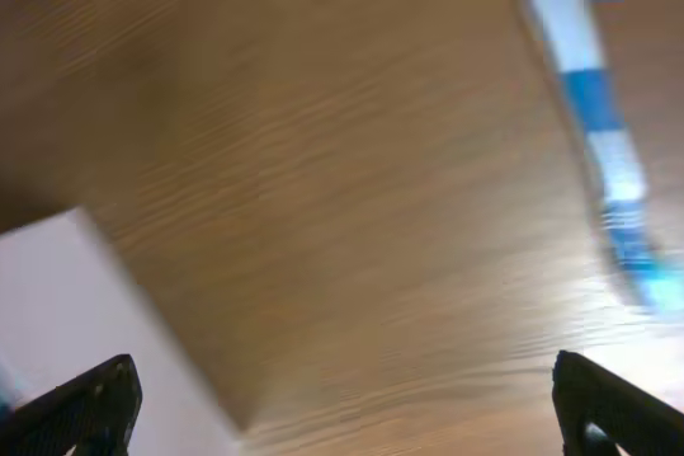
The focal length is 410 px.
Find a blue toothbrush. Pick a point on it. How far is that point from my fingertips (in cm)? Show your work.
Where the fingertips would meet: pixel (335, 378), depth: about 9.5 cm
Blue toothbrush: pixel (564, 19), depth: about 19.3 cm
Forward = object depth - fingertip depth = 19.3 - 9.5 = 9.8 cm
Right of the fingertips: about 10.8 cm
Down from the fingertips: about -13.3 cm
Total distance = sqrt(forward^2 + right^2 + down^2) = sqrt(9.8^2 + 10.8^2 + (-13.3)^2) = 19.7 cm
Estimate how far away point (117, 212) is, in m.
0.246
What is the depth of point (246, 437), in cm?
28.8
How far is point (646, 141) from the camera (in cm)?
20.5
